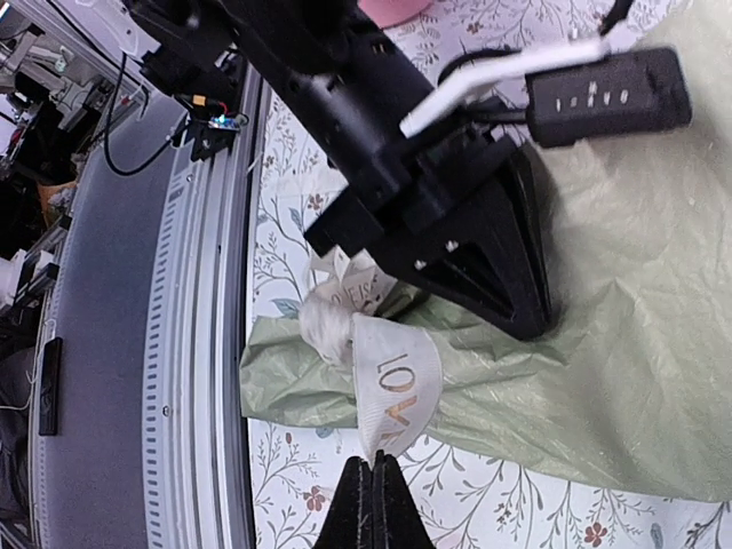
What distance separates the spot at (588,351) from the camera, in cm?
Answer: It's roughly 15.0 centimeters from the lens.
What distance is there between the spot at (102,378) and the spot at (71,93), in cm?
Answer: Just about 110.8 centimeters.
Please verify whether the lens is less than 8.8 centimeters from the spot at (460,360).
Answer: no
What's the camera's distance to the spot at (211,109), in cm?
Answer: The spot at (211,109) sits about 43.8 centimeters away.
